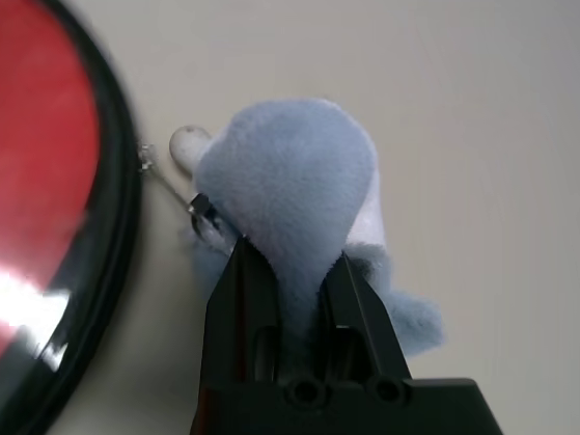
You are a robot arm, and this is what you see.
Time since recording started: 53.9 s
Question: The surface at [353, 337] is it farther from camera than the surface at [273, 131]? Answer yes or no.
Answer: No.

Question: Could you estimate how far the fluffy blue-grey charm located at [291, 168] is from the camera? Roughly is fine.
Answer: 11 cm.

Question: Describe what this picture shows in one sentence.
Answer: A black gripper holds a soft blue-grey plush item with a small metal attachment above a plain pale surface, beside a shiny red object with a black rim.

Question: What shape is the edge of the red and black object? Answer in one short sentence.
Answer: Its edge is smoothly curved, like part of a circle.

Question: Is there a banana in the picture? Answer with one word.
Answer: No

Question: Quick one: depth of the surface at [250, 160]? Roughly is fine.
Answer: 12 cm.

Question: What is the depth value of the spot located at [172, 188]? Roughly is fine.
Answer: 19 cm.

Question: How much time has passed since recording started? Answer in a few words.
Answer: 53.9 seconds

